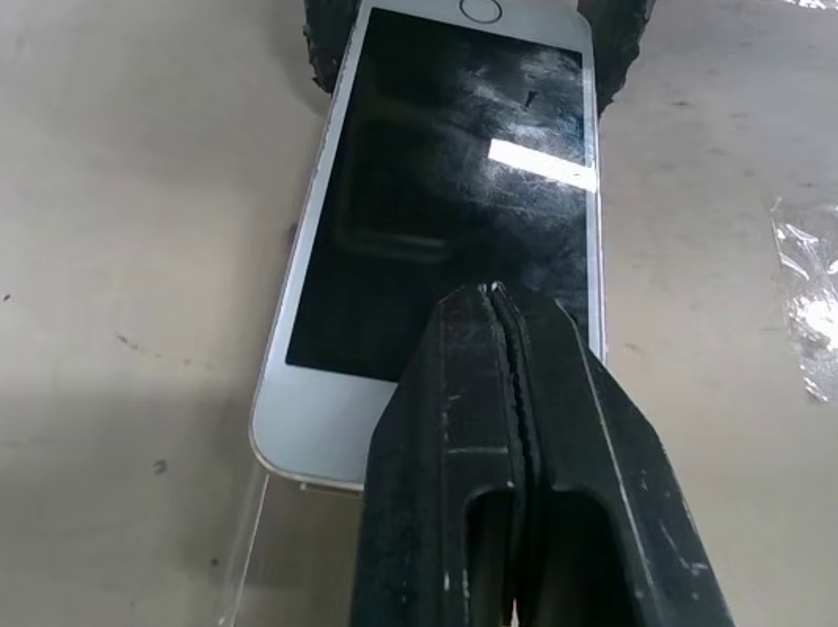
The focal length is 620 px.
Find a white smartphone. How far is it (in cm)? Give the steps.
Position in the image: (457, 171)
Endpoints: (304, 211), (600, 285)
Apparent span = sqrt((600 - 304)^2 + (285 - 211)^2) = 305 px
Actual span: about 5.4 cm
Distance = focal length * actual span / apparent span = 620 * 5.4 / 305 = 11.0 cm
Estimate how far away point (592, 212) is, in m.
0.119
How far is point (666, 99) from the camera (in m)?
0.165
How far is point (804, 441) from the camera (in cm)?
11.2
